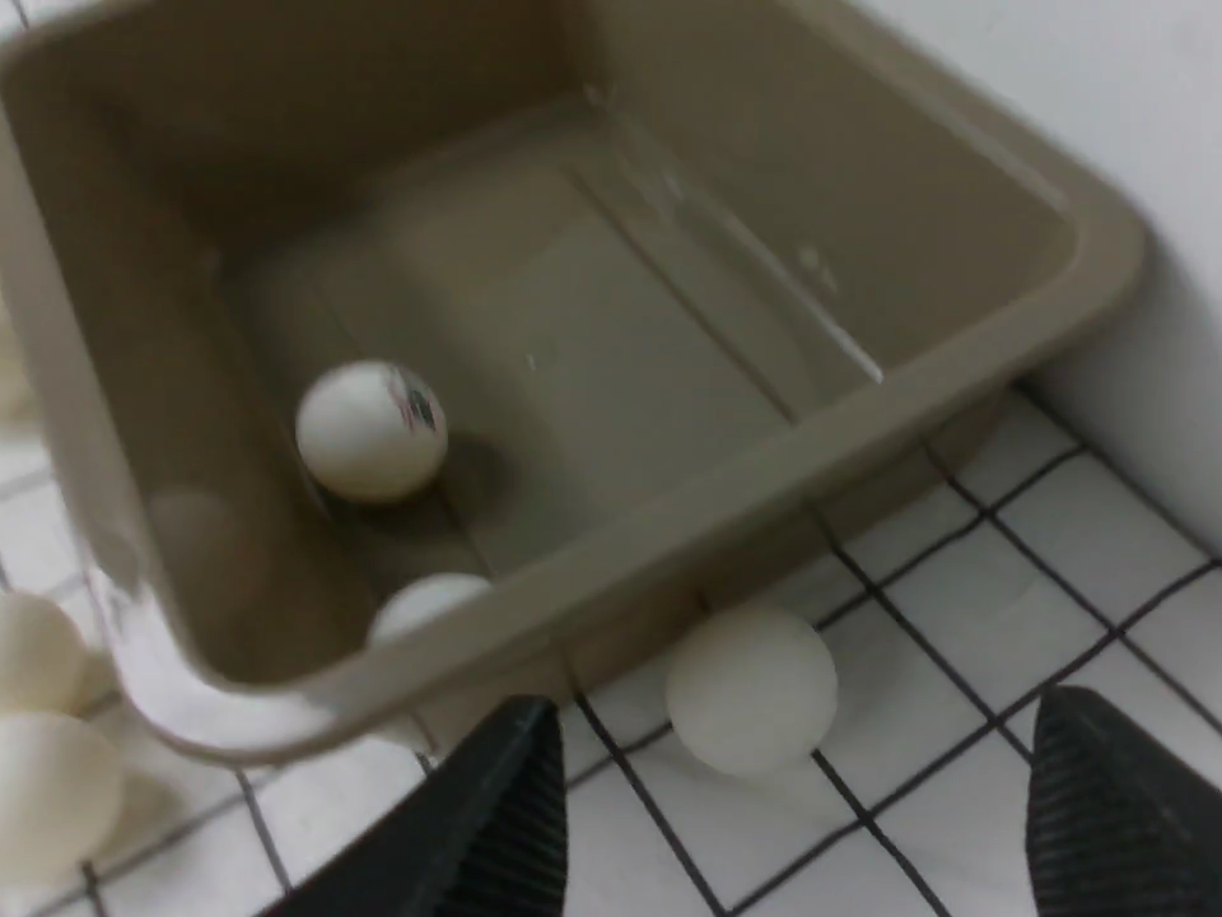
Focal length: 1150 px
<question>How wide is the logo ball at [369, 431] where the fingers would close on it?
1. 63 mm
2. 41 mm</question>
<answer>2</answer>
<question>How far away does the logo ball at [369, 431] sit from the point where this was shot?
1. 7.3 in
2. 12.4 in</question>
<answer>2</answer>
